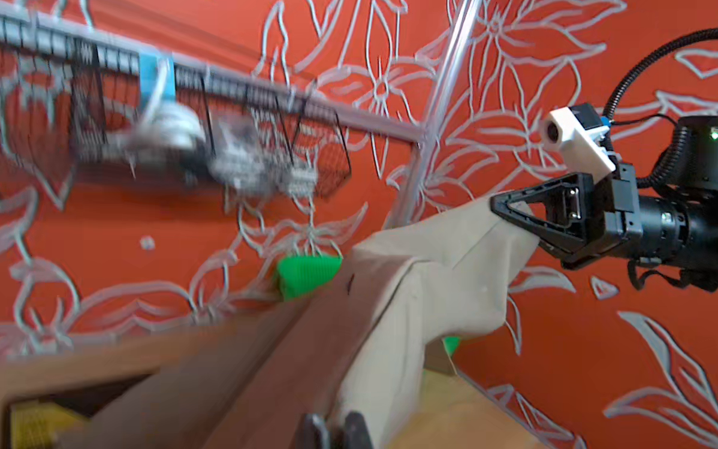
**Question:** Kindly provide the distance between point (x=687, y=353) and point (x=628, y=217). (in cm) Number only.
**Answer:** 47.6

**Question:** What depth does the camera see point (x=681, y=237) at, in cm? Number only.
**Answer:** 34.1

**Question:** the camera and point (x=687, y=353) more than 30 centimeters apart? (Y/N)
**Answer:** Y

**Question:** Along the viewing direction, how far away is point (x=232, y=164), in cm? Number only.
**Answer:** 48.2

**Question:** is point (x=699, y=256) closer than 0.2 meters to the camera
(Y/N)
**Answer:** N

